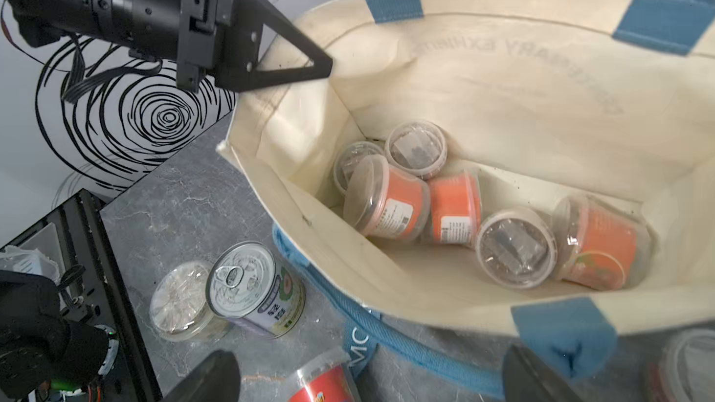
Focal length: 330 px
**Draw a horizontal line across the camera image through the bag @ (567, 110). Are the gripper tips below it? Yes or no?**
yes

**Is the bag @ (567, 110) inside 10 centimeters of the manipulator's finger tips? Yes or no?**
no

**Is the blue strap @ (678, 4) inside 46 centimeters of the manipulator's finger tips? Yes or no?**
yes

